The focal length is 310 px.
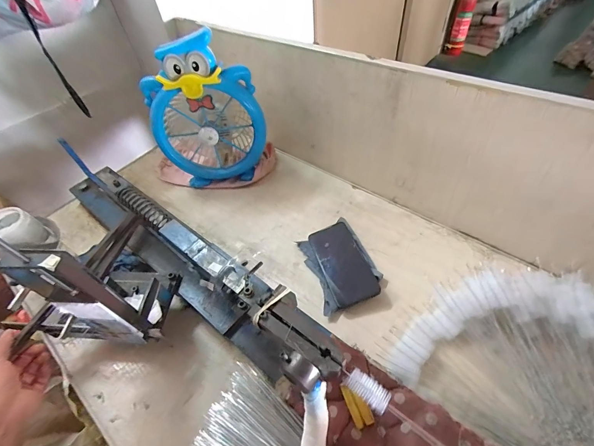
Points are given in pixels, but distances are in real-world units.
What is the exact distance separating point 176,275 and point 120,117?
86.2cm

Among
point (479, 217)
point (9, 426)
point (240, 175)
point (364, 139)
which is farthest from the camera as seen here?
point (240, 175)

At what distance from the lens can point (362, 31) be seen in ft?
6.532

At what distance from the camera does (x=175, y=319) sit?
0.530 metres

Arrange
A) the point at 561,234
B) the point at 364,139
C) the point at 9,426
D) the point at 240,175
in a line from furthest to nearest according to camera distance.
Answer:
the point at 240,175, the point at 364,139, the point at 561,234, the point at 9,426

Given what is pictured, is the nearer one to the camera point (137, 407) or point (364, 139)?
point (137, 407)

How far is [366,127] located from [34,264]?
533mm

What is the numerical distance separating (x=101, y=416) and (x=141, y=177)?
548 millimetres

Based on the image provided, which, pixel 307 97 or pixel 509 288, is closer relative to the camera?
pixel 509 288

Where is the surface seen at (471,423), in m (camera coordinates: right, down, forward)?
(0.227, 0.260, 0.399)

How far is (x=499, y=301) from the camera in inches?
17.13

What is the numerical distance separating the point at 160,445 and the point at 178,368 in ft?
0.322

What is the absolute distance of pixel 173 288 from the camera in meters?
0.501

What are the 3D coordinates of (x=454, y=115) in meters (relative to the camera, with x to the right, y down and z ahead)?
(0.235, -0.160, 0.458)

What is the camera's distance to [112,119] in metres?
1.088

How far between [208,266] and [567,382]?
0.490 m

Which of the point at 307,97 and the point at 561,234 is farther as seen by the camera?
the point at 307,97

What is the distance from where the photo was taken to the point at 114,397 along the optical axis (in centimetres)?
46.3

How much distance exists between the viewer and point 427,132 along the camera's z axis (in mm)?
509

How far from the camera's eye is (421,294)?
51.6 cm

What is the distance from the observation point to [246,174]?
734 millimetres

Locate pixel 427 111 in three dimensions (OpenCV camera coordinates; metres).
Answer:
(0.205, -0.176, 0.483)

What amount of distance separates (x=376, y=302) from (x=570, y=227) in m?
0.302
